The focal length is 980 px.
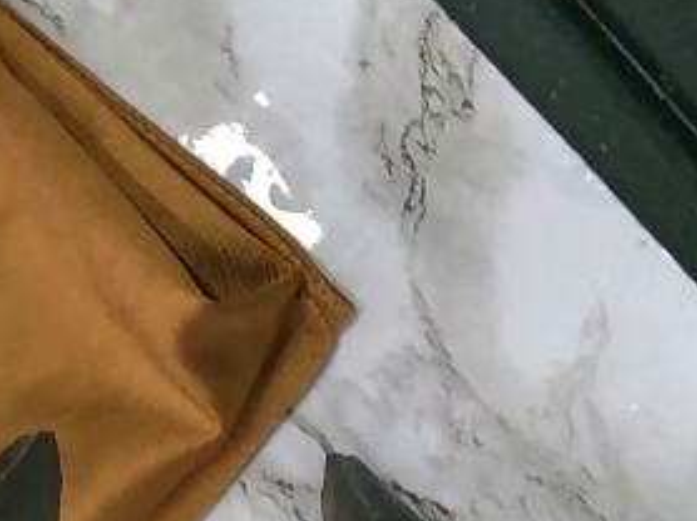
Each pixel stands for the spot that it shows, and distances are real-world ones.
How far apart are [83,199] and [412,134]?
0.073 m

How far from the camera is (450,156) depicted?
0.201 m

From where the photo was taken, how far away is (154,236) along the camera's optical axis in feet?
0.690

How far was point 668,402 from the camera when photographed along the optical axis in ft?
0.630

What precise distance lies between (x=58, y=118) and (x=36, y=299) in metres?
0.041

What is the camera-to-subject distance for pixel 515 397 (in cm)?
19.8

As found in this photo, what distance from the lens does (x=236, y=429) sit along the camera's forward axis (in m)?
0.208

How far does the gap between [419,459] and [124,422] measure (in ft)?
0.214

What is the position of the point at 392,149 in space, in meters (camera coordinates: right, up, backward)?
(0.008, 0.022, -0.203)

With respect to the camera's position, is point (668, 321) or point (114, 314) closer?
point (668, 321)

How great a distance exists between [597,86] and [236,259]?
0.078 meters

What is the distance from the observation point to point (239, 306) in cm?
20.3

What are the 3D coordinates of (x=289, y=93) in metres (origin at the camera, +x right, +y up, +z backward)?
(-0.013, 0.034, -0.207)

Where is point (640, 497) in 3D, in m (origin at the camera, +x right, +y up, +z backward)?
(0.056, -0.046, -0.193)

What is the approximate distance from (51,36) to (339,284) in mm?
86

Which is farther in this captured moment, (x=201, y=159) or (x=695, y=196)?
(x=201, y=159)

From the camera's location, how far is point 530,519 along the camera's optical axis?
0.198 meters

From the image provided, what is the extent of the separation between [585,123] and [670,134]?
0.050 feet

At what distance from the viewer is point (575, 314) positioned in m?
0.196

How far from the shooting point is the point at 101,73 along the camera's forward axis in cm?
21.7

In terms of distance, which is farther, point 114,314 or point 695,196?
point 114,314
